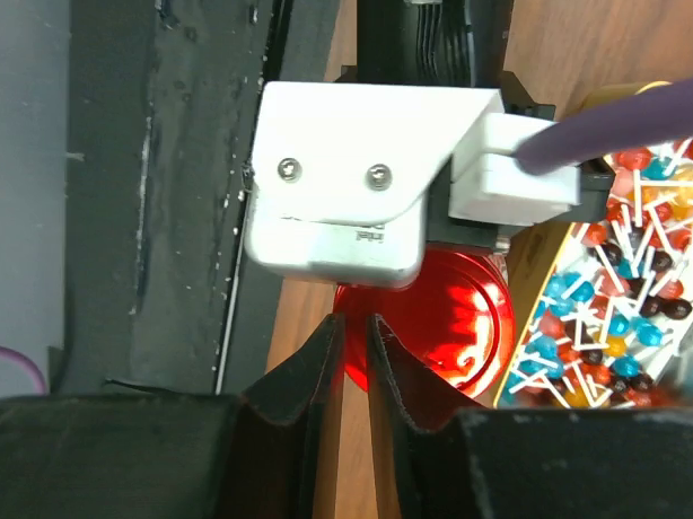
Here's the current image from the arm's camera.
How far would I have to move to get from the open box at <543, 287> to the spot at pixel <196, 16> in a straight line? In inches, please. around 9.2 inches
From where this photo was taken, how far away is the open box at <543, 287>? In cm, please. around 22.3 centimeters
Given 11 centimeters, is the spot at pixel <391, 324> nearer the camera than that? no
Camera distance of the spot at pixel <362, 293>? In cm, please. around 15.0 centimeters
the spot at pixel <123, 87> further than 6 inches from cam yes
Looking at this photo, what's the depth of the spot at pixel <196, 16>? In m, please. around 0.244 meters
